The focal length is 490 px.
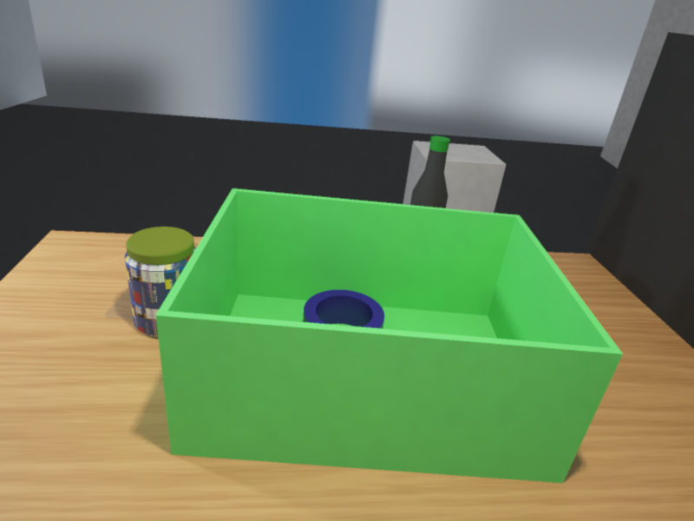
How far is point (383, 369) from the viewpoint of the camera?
1.428 ft

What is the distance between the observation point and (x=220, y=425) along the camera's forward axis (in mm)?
470

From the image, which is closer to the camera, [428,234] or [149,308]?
[149,308]

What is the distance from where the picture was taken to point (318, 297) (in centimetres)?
67.3

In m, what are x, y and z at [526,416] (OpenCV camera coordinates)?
(0.168, 0.146, 0.461)

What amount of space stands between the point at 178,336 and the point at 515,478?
36.5cm

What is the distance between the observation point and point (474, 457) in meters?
0.489

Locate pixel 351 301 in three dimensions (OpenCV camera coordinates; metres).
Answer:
(0.007, 0.058, 0.686)

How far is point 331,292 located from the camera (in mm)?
688

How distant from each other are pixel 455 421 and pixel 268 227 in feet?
1.214

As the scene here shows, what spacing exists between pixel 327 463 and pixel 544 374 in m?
0.228

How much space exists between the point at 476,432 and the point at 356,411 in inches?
4.70

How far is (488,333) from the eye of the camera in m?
0.721

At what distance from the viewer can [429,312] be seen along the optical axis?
0.754m

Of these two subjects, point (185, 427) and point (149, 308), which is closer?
point (185, 427)

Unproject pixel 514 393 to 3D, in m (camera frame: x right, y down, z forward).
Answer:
(0.153, 0.121, 0.448)

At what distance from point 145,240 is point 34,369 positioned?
0.636 feet

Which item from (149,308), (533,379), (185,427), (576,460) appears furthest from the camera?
(149,308)

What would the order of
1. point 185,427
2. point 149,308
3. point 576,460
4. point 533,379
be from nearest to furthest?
1. point 533,379
2. point 185,427
3. point 576,460
4. point 149,308

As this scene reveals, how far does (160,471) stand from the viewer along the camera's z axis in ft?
1.553

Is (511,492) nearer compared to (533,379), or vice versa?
(533,379)

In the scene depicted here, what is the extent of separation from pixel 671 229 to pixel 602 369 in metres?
0.489

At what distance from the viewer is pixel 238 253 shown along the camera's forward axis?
71.2 cm
